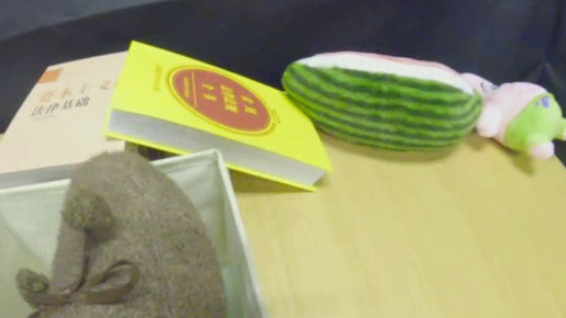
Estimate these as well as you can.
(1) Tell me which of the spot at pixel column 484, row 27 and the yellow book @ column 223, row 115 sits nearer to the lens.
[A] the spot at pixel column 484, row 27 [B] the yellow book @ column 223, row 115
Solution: [B]
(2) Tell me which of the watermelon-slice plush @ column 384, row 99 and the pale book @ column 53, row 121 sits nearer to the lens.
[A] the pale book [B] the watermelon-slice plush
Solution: [A]
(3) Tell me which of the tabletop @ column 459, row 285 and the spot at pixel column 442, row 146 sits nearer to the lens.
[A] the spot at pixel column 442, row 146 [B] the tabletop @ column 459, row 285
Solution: [B]
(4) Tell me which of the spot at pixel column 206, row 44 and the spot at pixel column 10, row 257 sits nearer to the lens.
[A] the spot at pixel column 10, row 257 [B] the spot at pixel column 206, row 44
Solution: [A]
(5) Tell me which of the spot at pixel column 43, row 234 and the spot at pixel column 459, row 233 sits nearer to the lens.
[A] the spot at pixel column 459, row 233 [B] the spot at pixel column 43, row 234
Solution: [B]
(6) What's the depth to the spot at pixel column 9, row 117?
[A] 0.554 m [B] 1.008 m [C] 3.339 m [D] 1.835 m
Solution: [A]
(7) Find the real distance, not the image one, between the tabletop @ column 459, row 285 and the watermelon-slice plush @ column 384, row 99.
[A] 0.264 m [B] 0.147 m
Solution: [A]
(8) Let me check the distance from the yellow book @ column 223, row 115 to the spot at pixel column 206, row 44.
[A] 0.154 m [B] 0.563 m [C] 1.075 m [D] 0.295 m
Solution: [D]
